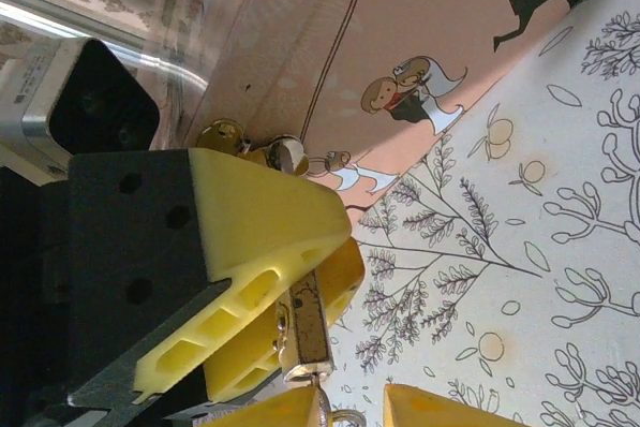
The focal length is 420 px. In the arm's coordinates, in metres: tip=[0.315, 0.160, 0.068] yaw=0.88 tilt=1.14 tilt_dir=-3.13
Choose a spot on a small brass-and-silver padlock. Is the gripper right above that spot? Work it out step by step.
Small brass-and-silver padlock: pixel (306, 327)
Where the gripper would land: (504, 399)
Offset right in the image ≈ -0.008 m
Offset up in the image ≈ 0.018 m
Image right, in the arm's axes = (cos(yaw), sin(yaw)) = (cos(0.88), sin(0.88)) = (0.637, 0.771)
Image up, in the arm's axes = (-sin(yaw), cos(yaw)) = (-0.771, 0.637)
Move = offset right * image right + offset up * image up = -0.008 * (0.637, 0.771) + 0.018 * (-0.771, 0.637) = (-0.019, 0.005) m
New position = tip + move = (0.315, 0.160) + (-0.019, 0.005) = (0.296, 0.165) m
Length of the move = sqrt((-0.019)^2 + 0.005^2) = 0.01965 m
Lined up (within 0.02 m)? 0.01965 < 0.02, so yes
